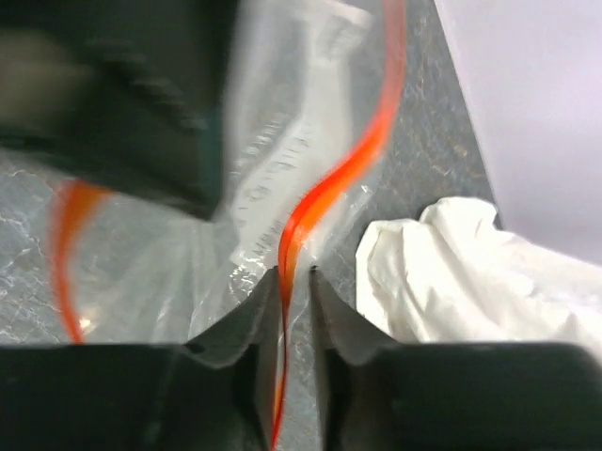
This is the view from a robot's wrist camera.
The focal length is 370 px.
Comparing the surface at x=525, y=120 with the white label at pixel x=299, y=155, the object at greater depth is the surface at x=525, y=120.
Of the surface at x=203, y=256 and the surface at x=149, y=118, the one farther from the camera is the surface at x=203, y=256.
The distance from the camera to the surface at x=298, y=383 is 0.40 m.
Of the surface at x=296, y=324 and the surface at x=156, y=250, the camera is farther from the surface at x=296, y=324.
